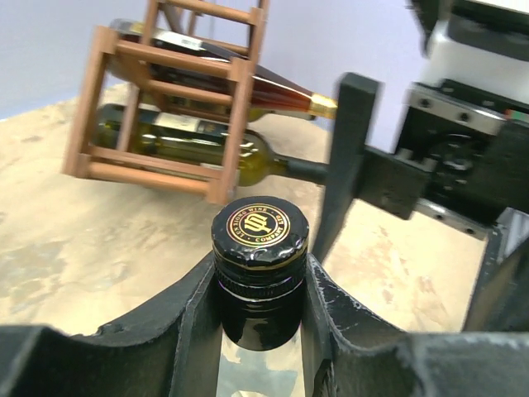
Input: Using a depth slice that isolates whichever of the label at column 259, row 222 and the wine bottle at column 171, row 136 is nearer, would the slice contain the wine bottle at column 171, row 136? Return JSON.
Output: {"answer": "no"}
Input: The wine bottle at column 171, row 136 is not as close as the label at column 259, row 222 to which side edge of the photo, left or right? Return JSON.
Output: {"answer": "right"}
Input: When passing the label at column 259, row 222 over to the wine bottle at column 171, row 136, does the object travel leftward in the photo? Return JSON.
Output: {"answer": "yes"}
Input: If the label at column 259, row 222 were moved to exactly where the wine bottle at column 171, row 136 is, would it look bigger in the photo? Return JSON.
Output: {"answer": "no"}
